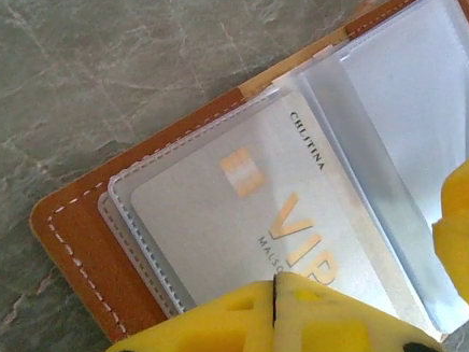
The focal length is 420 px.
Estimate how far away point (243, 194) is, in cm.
10.6
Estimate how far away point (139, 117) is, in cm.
10.5
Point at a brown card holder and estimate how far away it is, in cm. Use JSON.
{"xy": [68, 225], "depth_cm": 9.1}
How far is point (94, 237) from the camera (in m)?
0.093
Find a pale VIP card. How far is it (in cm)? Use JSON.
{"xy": [261, 203], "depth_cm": 10.7}
